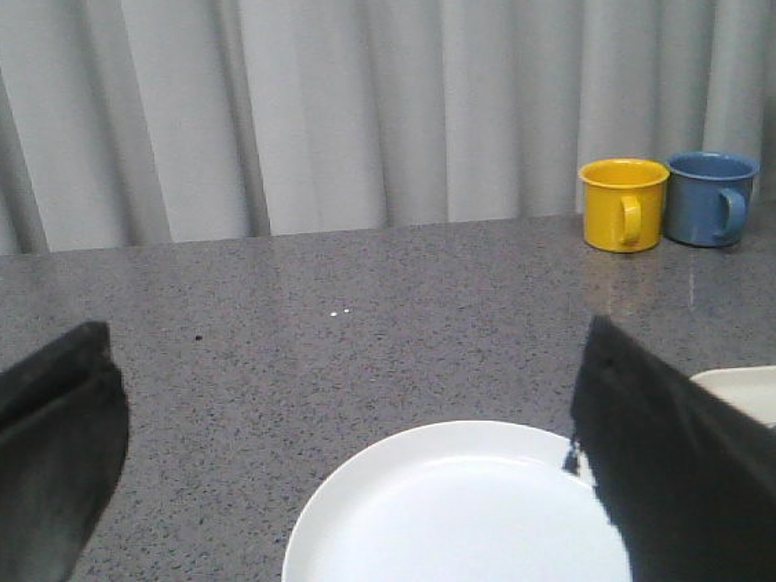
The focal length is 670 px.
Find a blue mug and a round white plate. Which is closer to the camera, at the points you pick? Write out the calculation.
Blue mug: at (710, 182), depth ≈ 59.1 cm
Round white plate: at (456, 499), depth ≈ 37.8 cm
Comparison: 37.8 < 59.1
Answer: round white plate
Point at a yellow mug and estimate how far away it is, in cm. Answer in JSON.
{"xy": [625, 188], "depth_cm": 59.4}
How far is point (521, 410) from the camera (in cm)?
44.3
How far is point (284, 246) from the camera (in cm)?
73.6
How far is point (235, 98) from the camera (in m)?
0.726
